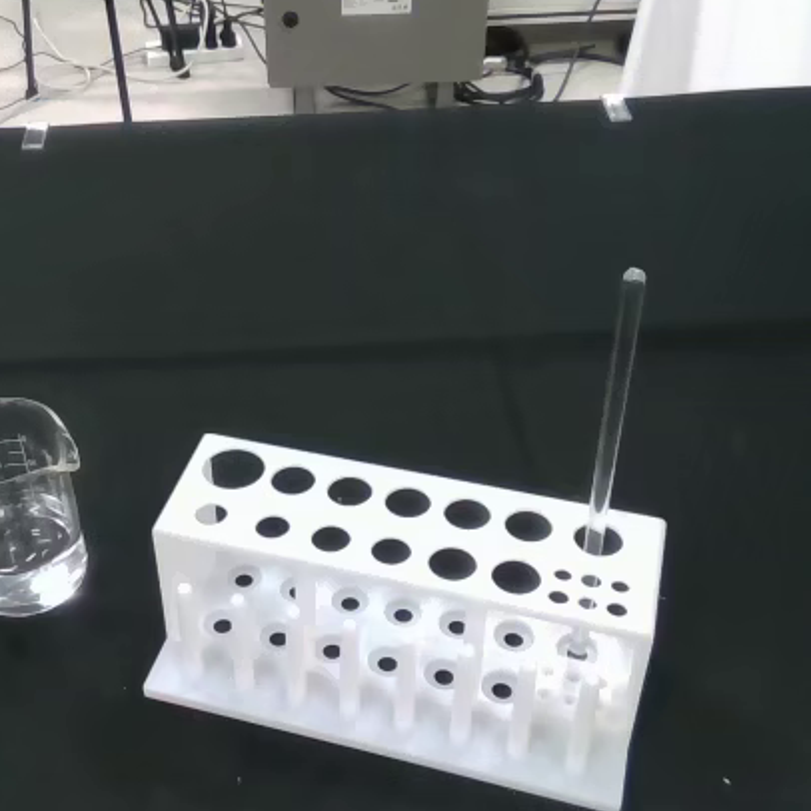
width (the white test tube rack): 5.2 inches
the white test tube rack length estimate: 8.9 inches
